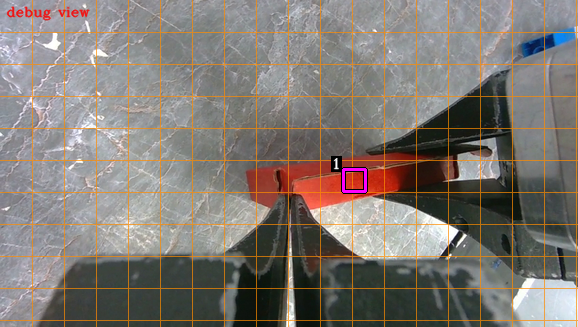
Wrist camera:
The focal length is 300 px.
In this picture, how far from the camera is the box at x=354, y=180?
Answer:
0.169 m
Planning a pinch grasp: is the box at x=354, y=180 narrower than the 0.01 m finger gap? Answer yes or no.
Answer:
no
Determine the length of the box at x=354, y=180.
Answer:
0.146 m
